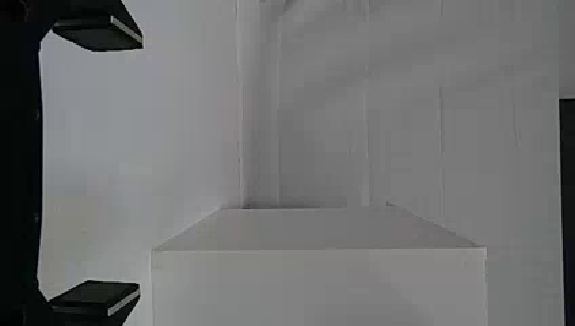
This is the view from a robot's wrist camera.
> How far does pixel (x=411, y=184) lie from the point of view of this shot?
A: 466 mm B: 1843 mm C: 927 mm D: 3665 mm
C
> i need the depth for pixel (x=453, y=249)
A: 344 mm B: 507 mm C: 233 mm D: 158 mm
A
> What distance separates pixel (x=311, y=69) from the camera?
A: 196 mm B: 940 mm C: 90 mm D: 430 mm
B
> I want the one farther from the camera, pixel (x=530, y=61) or pixel (x=297, y=290).
A: pixel (x=530, y=61) B: pixel (x=297, y=290)
A
